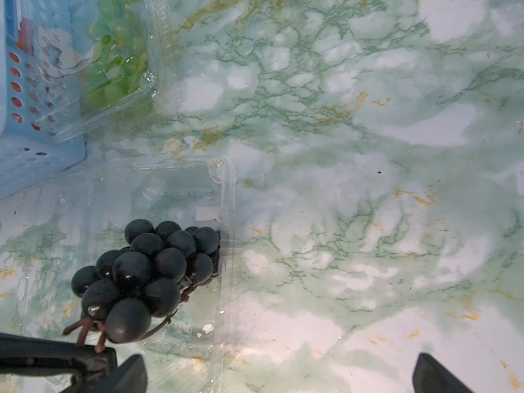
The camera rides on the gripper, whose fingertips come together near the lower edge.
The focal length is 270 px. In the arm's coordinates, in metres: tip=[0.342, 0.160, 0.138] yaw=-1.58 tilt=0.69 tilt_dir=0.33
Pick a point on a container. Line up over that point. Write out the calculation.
Container: pixel (157, 190)
Where the gripper would land: (316, 314)
Gap right in the image ≈ -0.153 m
Gap up in the image ≈ 0.103 m
Image right, in the arm's axes = (cos(yaw), sin(yaw)) = (cos(-1.58), sin(-1.58)) = (-0.009, -1.000)
Image up, in the arm's axes = (-sin(yaw), cos(yaw)) = (1.000, -0.009)
Move = gap right · image right + gap up · image up = -0.153 · (-0.009, -1.000) + 0.103 · (1.000, -0.009) = (0.104, 0.152) m
Target = tip + move = (0.342, 0.160) + (0.104, 0.152) = (0.446, 0.312) m
Length of the move = √(0.104² + 0.152²) = 0.184 m
Lined up before moving (within 0.02 m)? 0.184 ≥ 0.02, so no
